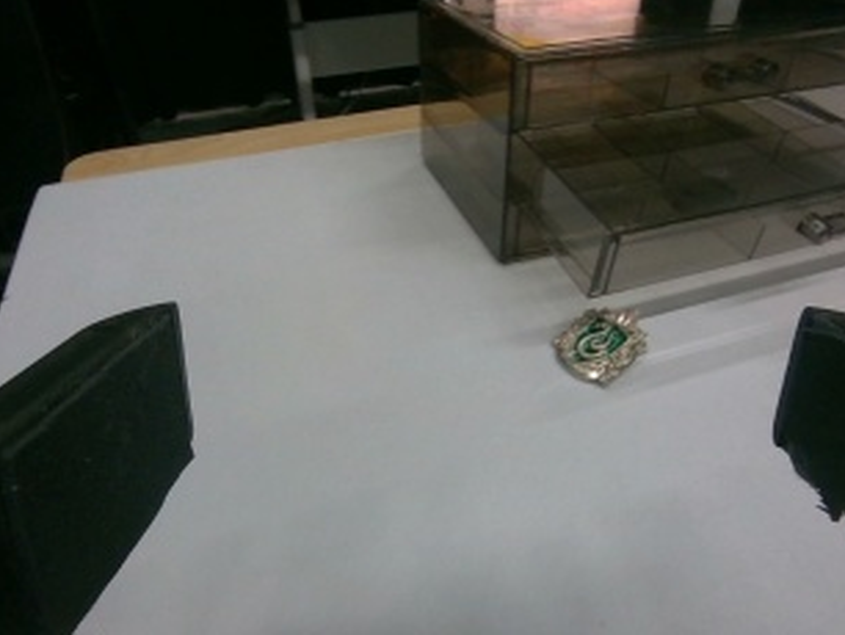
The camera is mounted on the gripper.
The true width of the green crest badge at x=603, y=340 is 1.5 in.
